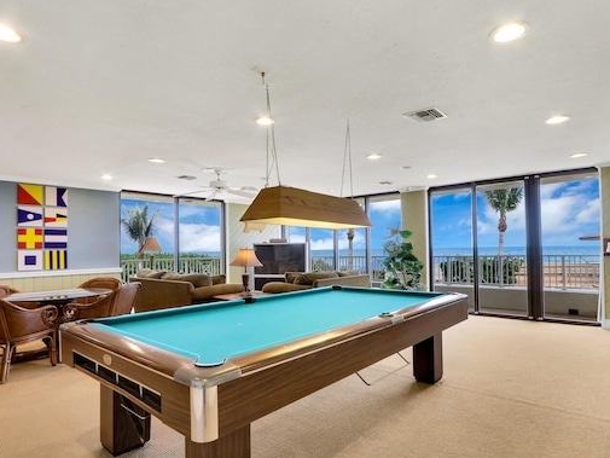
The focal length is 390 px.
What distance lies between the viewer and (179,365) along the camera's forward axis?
1.42 m

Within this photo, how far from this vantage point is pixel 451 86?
274 centimetres

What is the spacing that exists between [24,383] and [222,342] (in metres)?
2.89

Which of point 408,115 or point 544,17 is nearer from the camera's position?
point 544,17

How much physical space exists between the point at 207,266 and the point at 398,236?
4418mm

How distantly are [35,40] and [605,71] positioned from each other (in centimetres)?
345

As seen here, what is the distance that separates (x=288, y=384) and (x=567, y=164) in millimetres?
5705

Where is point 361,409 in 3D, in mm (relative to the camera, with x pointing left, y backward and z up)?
(-430, -2875, -1355)

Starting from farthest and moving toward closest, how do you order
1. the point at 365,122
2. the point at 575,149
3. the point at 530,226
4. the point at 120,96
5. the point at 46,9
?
the point at 530,226 > the point at 575,149 > the point at 365,122 > the point at 120,96 > the point at 46,9

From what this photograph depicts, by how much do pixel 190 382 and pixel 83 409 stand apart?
2.34m

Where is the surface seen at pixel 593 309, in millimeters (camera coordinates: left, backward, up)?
(-4810, -6190, -1348)

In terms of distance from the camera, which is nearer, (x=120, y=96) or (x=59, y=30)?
(x=59, y=30)

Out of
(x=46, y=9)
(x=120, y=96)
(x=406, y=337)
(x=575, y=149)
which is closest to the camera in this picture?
(x=46, y=9)

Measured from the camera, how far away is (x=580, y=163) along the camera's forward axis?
5.37 m

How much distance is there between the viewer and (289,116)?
3345mm

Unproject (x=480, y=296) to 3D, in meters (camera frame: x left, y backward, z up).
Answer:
(-3.34, -7.19, -1.29)

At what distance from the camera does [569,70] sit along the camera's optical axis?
2456 mm

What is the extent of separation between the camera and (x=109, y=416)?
7.70ft

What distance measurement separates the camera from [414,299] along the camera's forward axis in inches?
131

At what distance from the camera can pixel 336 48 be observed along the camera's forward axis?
7.27 ft

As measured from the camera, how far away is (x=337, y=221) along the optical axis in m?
3.32

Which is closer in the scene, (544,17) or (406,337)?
(544,17)

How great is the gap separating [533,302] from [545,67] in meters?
4.89
